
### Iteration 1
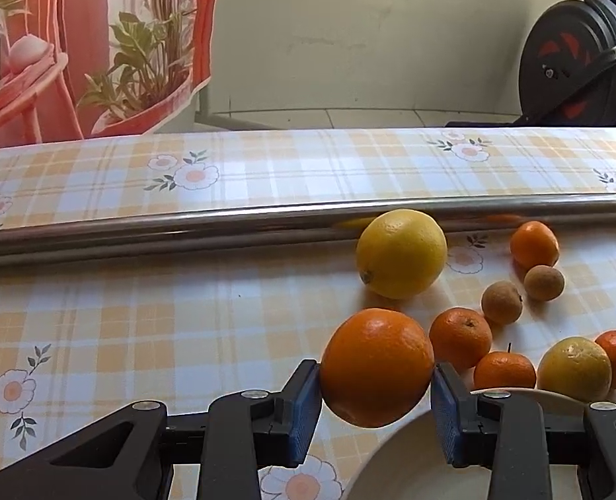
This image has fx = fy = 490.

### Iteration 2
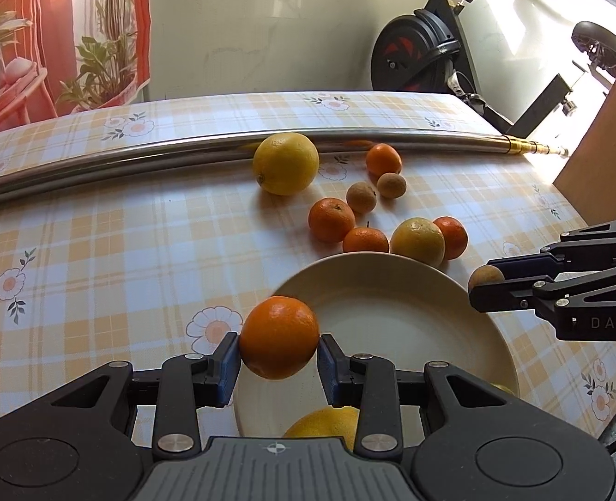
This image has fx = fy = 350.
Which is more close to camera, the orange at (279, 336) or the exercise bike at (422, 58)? orange
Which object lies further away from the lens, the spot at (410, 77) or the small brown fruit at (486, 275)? spot at (410, 77)
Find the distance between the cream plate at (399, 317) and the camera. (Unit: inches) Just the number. 9.9
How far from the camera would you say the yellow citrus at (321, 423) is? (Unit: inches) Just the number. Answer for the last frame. 5.8
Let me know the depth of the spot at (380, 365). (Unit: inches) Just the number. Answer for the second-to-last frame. 5.3
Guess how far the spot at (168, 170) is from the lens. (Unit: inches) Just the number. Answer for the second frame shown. 12.2
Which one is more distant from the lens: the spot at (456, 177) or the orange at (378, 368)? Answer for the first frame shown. spot at (456, 177)
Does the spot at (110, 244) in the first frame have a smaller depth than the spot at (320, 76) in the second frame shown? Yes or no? yes
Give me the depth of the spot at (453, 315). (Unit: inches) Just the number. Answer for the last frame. 9.9
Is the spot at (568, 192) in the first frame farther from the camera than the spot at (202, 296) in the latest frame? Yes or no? yes
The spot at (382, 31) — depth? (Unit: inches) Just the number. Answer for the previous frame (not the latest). 53.9
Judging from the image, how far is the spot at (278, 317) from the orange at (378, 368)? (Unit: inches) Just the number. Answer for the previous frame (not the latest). 7.0
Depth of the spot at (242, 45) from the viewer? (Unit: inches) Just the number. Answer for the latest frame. 48.2
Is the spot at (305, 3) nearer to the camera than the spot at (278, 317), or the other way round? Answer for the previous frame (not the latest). spot at (278, 317)
